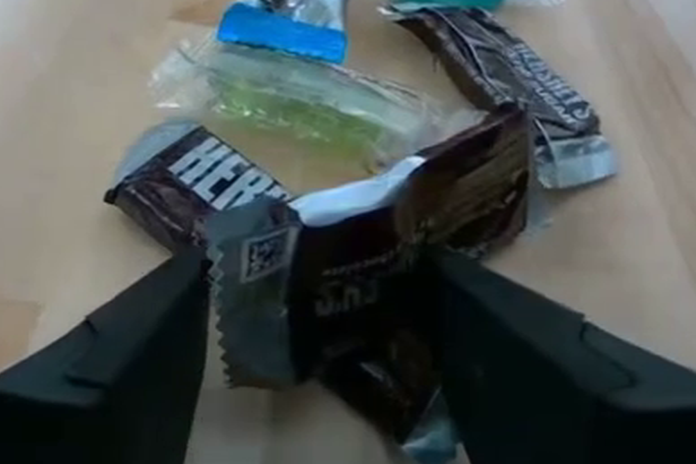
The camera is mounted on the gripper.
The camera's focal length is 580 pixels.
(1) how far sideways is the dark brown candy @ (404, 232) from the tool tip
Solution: Looks like 12 millimeters to the right.
